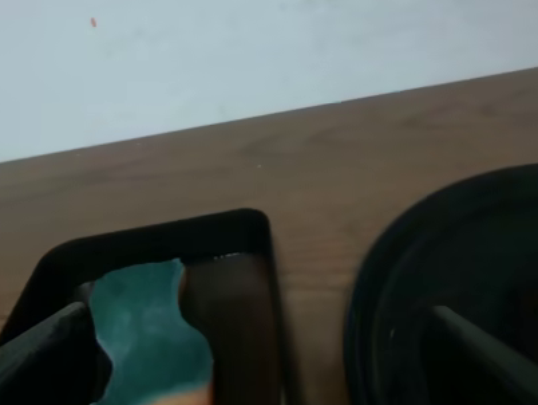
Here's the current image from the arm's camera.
Operator: Based on the hand-eye camera, up or down to aim at the green sponge at (155,348)?
Robot: down
Operator: I need the approach-axis distance from the fingertips to the green sponge at (155,348). No need to be exact.
Robot: 5 in
Operator: Should the hand be moved left or right to match up with the green sponge at (155,348)?
Robot: left
